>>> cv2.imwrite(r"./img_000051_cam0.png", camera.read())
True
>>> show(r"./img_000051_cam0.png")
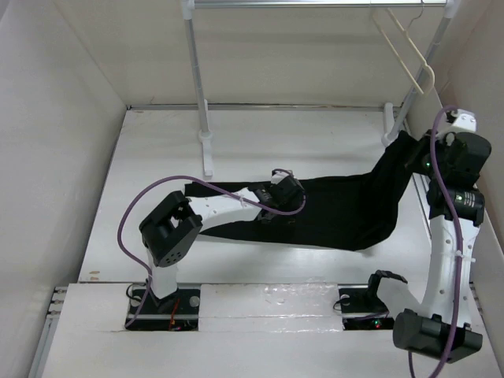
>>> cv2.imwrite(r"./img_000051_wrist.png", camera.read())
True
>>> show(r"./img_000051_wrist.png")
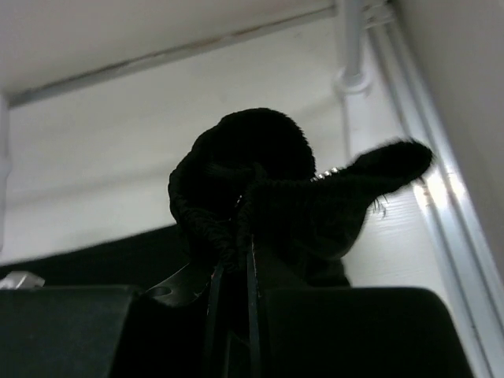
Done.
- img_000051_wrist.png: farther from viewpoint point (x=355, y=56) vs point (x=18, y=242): point (x=18, y=242)
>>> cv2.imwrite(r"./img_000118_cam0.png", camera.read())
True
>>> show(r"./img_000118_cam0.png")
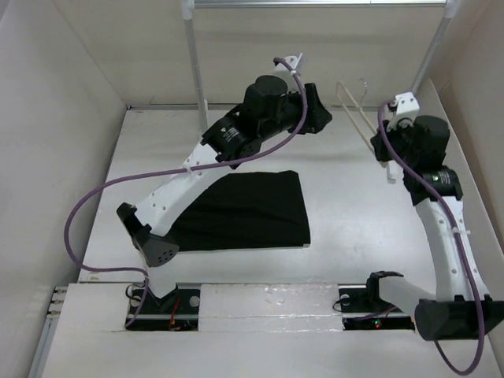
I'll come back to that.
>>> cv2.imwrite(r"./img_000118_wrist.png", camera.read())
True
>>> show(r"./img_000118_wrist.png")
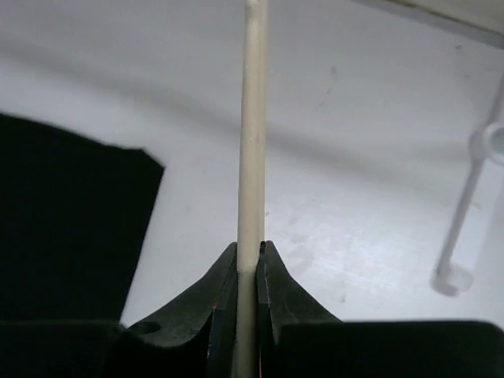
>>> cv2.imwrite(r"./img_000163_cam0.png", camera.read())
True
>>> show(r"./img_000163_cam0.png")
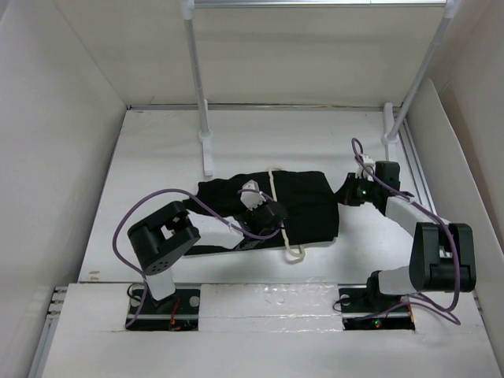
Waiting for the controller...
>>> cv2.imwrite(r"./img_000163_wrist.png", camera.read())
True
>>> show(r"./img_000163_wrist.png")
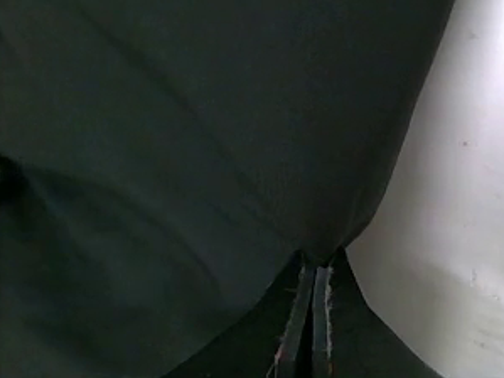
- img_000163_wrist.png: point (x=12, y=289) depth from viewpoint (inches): 11.2
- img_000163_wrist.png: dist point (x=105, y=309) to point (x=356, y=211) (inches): 4.3
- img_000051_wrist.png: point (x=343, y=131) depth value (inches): 19.1
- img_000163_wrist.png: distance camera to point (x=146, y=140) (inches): 9.2
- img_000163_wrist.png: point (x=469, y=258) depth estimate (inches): 7.0
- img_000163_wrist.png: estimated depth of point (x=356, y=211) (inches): 7.5
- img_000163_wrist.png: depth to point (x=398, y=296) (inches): 7.7
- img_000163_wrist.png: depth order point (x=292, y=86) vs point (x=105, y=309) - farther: point (x=105, y=309)
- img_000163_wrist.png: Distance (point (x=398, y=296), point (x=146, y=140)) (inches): 4.0
